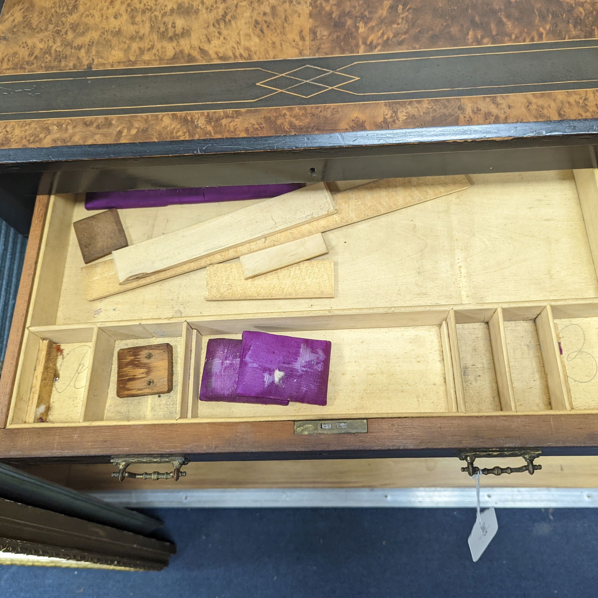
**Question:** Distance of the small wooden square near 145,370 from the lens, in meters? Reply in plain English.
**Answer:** The small wooden square near 145,370 lies at roughly 0.614 meters from the camera.

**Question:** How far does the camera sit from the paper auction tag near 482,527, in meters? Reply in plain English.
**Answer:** The range from the camera to the paper auction tag near 482,527 is 0.647 meters.

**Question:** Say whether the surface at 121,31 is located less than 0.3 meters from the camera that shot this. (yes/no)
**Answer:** no

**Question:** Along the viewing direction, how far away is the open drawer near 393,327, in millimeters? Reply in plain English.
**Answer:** The z-distance from the camera to the open drawer near 393,327 is 626 millimeters.

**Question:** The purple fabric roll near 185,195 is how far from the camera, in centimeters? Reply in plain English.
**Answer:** The purple fabric roll near 185,195 sits 67.5 centimeters from the camera.

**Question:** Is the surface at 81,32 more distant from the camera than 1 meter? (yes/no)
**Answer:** no

